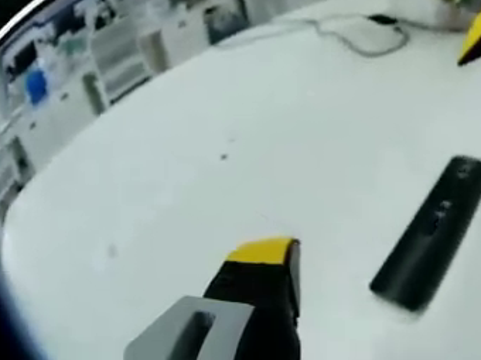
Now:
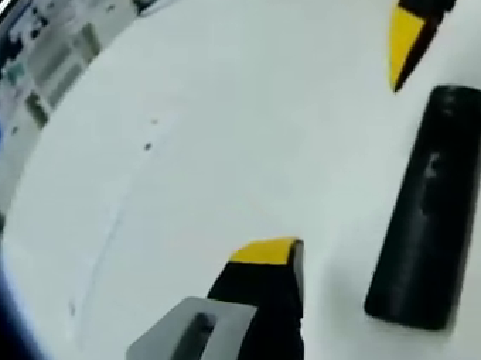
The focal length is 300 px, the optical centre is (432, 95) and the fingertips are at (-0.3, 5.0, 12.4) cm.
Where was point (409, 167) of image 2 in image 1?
[422, 207]
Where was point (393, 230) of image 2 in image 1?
[403, 244]
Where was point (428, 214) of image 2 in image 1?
[431, 236]
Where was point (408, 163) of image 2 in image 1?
[421, 205]
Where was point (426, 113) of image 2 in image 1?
[444, 174]
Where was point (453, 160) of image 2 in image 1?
[457, 206]
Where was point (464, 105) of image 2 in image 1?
[473, 170]
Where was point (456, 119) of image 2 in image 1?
[465, 179]
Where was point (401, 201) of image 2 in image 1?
[410, 228]
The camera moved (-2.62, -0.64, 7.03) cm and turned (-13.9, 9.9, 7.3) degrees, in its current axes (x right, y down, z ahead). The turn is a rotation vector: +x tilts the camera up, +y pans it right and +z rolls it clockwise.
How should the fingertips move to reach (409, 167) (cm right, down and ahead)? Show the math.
In image 1: (422, 207)
Lens distortion: too large to triangulate
Depth ≈ 16.5 cm
Right of the camera = (x - centre x) * depth / focal length = (409 - 432) * 16.5 / 300 = -1.3 cm
Down from the camera = (y - centre y) * depth / focal length = (167 - 95) * 16.5 / 300 = 4.0 cm
Offset = (right, down, depth) - fingertips = (-1.3, 4.0, 16.5) - (-0.3, 5.0, 12.4) = (-1.0, -1.0, 4.1) cm
Would closing now pinch that exact spot? no
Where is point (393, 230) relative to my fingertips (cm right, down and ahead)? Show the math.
In image 1: (403, 244)
Lens distortion: too large to triangulate
Depth ≈ 13.7 cm
Right of the camera ≈ -1.9 cm
Down from the camera ≈ 6.7 cm
Offset = (right, down, depth) - fingertips = (-1.9, 6.7, 13.7) - (-0.3, 5.0, 12.4) = (-1.6, 1.7, 1.3) cm
Would closing now pinch that exact spot? maybe
